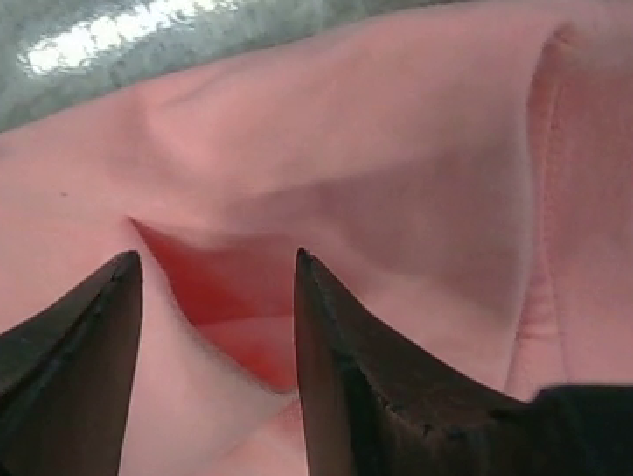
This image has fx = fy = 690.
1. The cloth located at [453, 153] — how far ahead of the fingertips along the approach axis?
That'd be 1.8 centimeters.
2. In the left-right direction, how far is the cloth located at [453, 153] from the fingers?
Maybe 5.1 centimeters to the right.
